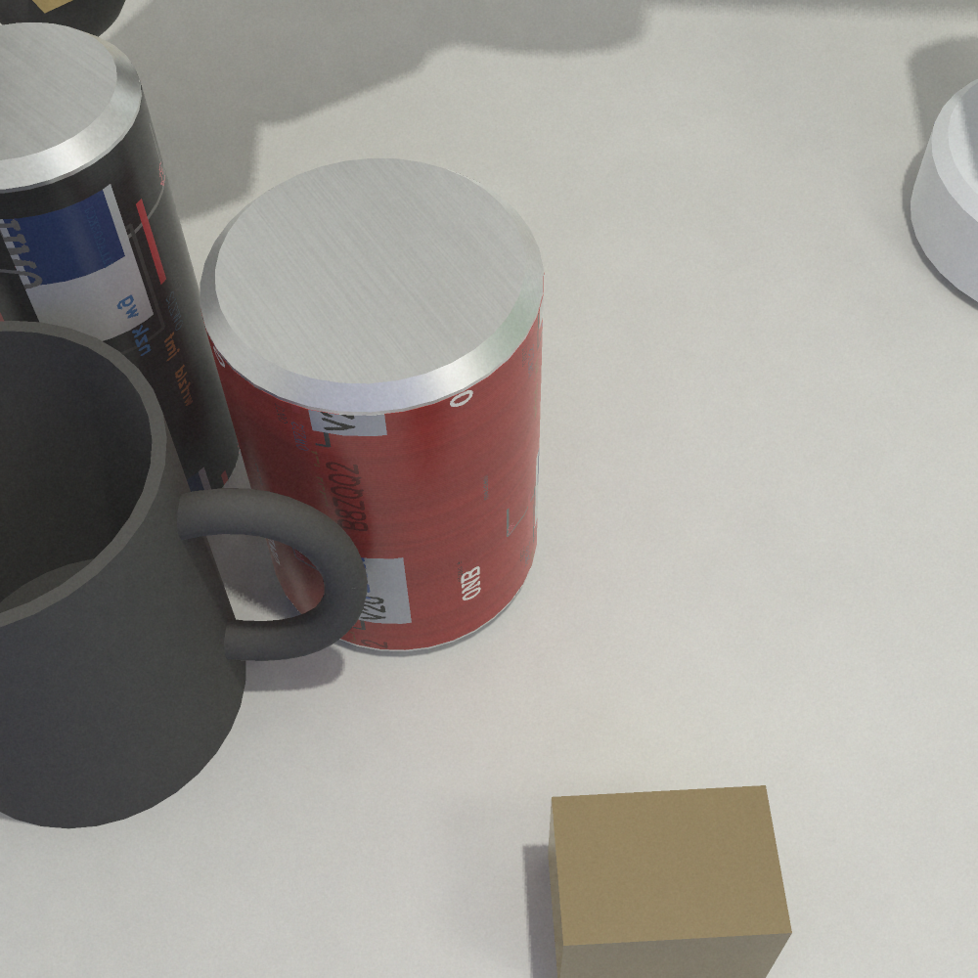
<question>How far does the can at 388,384 extend at its longest? Roughly is fine.</question>
<answer>5 in.</answer>
<question>Please check if the can at 388,384's width goes beyond 3.8 in. Reply YES or NO.</question>
<answer>NO.</answer>
